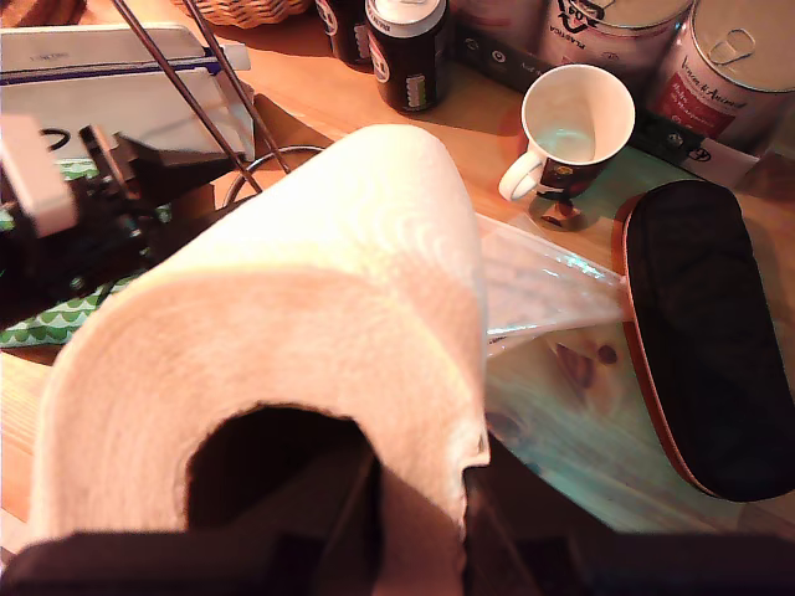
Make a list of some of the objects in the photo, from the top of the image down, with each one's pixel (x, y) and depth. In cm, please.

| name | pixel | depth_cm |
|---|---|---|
| black beverage can | [344, 20] | 46.5 |
| pet food can | [627, 39] | 39.9 |
| black beverage can | [410, 40] | 41.8 |
| pet food can | [728, 75] | 37.5 |
| white mug | [575, 118] | 46.7 |
| clear plastic bag | [536, 286] | 46.8 |
| black zippered case | [719, 400] | 39.5 |

